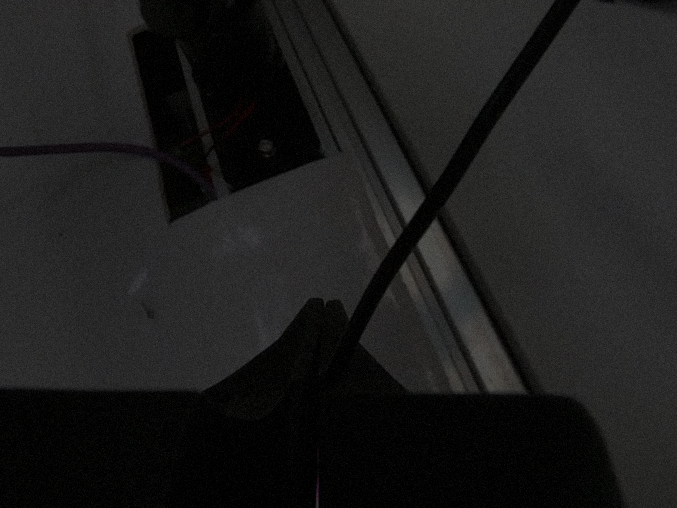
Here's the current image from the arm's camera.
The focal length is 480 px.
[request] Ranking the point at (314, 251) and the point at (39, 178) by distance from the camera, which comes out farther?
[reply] point at (39, 178)
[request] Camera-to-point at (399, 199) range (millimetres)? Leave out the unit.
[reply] 300
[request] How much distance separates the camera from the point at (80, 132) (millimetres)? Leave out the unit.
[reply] 367
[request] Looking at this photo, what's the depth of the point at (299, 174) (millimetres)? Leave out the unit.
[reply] 310
